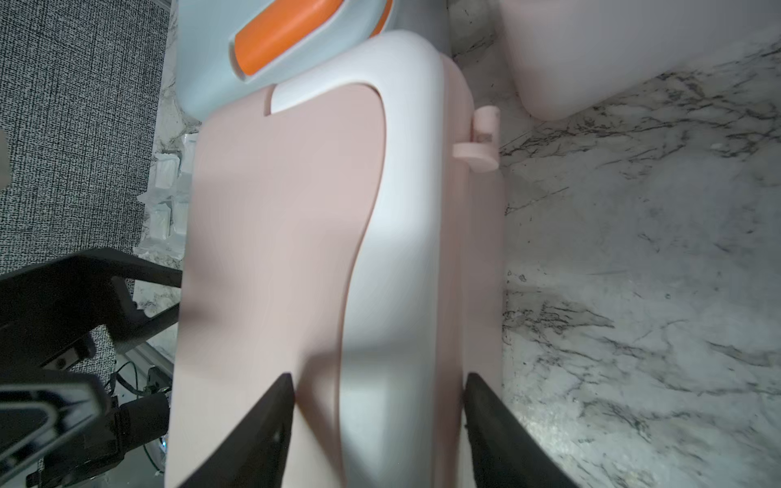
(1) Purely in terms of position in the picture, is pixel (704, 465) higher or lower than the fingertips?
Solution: Lower
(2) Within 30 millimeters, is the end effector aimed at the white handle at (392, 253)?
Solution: No
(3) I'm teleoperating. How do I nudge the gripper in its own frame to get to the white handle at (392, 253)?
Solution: 3 millimeters to the right, 44 millimeters up and 14 millimeters forward
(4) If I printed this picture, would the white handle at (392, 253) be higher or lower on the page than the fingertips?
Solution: Higher
